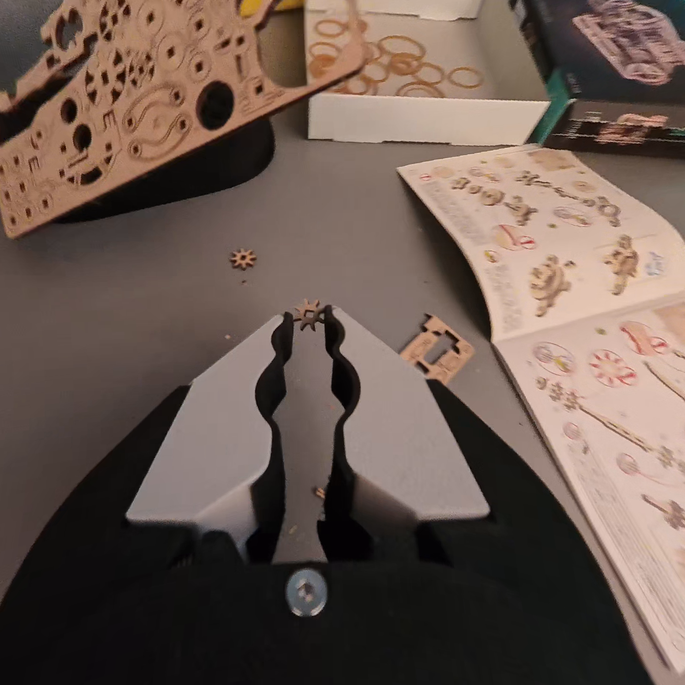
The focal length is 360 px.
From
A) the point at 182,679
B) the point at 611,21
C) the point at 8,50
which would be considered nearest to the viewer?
the point at 182,679

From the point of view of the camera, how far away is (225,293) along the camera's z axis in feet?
0.677

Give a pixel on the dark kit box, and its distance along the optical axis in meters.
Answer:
(631, 58), 0.287 meters

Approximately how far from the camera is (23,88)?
148mm

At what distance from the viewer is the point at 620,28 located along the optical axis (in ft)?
1.002

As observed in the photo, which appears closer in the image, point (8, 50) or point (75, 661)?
point (75, 661)

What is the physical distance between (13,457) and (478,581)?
20.4 centimetres

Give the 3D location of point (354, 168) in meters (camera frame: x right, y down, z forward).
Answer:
(0.006, -0.127, 0.262)

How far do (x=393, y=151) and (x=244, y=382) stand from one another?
248 millimetres

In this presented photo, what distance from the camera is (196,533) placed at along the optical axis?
60mm

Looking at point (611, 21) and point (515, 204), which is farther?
point (611, 21)

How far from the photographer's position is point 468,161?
274mm

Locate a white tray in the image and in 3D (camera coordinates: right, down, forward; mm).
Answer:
(425, 122), at (57, -160, 265)

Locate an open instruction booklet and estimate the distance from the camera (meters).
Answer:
[604,360], 0.216 meters

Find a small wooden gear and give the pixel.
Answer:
[309,313]

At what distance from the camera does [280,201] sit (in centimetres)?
24.1

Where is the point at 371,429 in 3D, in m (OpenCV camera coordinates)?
(0.006, 0.020, 0.082)

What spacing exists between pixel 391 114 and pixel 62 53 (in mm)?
195

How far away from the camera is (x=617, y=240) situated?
0.236 meters

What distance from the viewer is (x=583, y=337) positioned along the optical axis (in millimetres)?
221

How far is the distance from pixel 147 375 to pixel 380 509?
0.158 m
